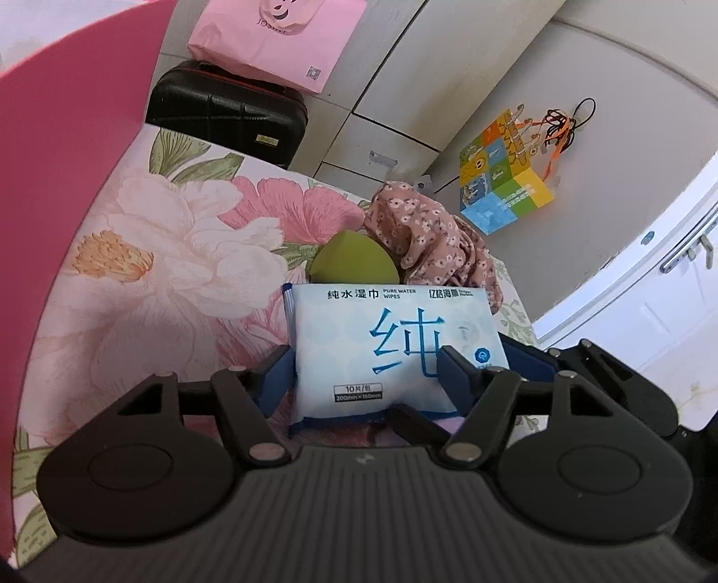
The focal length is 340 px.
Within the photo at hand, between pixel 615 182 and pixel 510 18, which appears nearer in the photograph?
pixel 615 182

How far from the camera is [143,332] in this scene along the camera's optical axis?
12.6 cm

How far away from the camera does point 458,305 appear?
0.552ft

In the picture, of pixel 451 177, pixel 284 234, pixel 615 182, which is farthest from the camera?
pixel 451 177

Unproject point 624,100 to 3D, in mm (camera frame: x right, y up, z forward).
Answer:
(569, 387, 481)

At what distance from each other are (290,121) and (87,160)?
56.8 centimetres

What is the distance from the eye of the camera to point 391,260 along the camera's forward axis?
0.195 m

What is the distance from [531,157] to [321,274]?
0.639 metres

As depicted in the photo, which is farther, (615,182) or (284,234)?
(615,182)

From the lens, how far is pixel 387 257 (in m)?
0.194

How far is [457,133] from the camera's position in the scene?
0.960 meters

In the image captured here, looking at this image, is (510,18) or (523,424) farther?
(510,18)

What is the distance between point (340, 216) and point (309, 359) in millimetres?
143

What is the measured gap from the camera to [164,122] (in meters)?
0.522

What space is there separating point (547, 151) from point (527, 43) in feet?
1.388

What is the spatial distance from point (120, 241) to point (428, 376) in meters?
0.171

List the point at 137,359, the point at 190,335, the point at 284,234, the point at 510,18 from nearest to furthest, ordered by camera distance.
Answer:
the point at 137,359
the point at 190,335
the point at 284,234
the point at 510,18

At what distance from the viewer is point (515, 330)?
305mm

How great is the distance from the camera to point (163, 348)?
0.421 feet

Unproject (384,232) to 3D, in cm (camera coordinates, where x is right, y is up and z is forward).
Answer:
(1.3, 2.7, 19.6)

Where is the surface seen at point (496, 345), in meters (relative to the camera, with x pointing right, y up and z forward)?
(0.069, -0.035, 0.161)

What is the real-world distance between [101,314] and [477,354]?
18.0 centimetres

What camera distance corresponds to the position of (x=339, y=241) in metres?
0.191
